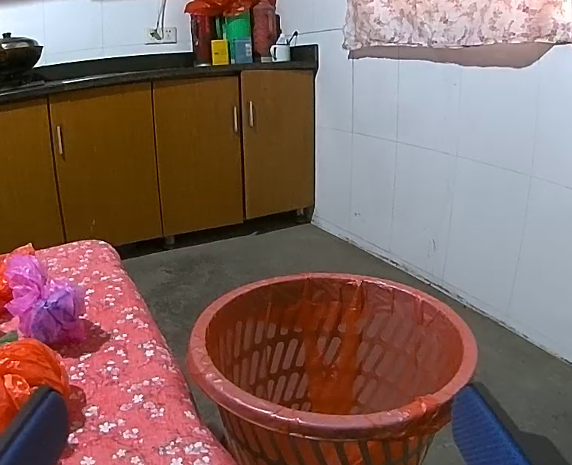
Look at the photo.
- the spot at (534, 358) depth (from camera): 117cm.
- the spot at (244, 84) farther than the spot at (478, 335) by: 59cm.
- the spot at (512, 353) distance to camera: 121cm.
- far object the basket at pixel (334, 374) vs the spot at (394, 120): The spot at (394, 120).
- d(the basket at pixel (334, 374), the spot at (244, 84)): 156cm.
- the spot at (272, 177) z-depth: 210cm.
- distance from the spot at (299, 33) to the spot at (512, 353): 169cm.
